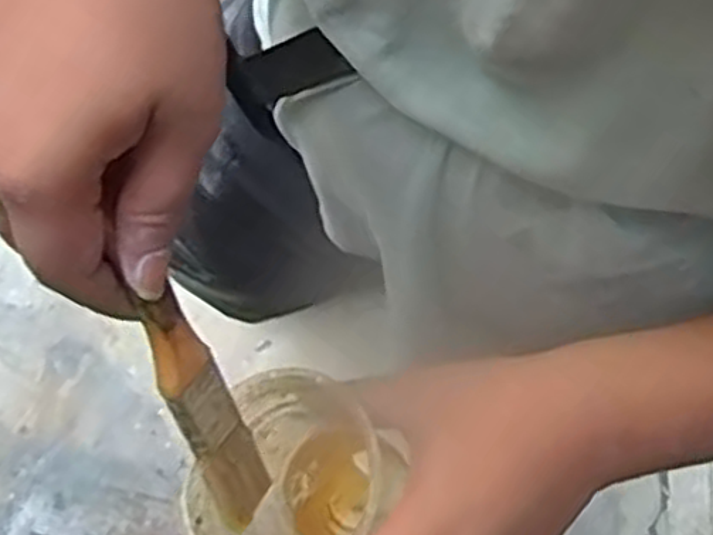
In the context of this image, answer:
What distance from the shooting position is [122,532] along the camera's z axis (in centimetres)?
133.3

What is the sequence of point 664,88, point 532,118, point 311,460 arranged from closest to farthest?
point 664,88, point 532,118, point 311,460

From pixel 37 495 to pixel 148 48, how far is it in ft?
4.036

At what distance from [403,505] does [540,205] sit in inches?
5.16

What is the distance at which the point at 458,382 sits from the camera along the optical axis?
37.5cm

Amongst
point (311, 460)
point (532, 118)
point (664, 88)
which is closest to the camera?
point (664, 88)

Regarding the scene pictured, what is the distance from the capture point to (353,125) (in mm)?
377

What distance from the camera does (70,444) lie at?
1.398m

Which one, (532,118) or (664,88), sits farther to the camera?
(532,118)

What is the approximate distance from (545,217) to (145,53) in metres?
0.166

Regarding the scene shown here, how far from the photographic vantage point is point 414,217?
1.228ft

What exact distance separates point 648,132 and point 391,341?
0.980 meters

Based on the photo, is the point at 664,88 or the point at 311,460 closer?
the point at 664,88

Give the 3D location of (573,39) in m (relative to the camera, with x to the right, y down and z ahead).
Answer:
(0.066, -0.069, 0.254)

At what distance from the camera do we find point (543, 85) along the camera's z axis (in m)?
0.286

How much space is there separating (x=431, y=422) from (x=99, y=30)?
202 mm

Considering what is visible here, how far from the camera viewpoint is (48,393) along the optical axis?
56.21 inches

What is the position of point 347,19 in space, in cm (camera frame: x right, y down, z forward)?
(-0.3, -8.8, 30.5)

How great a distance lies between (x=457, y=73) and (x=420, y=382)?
0.140 m

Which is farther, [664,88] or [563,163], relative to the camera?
[563,163]

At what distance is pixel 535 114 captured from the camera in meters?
0.300

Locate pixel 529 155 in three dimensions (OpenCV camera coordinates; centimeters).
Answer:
(6.3, -4.1, 31.2)

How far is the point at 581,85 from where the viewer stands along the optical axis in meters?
0.275
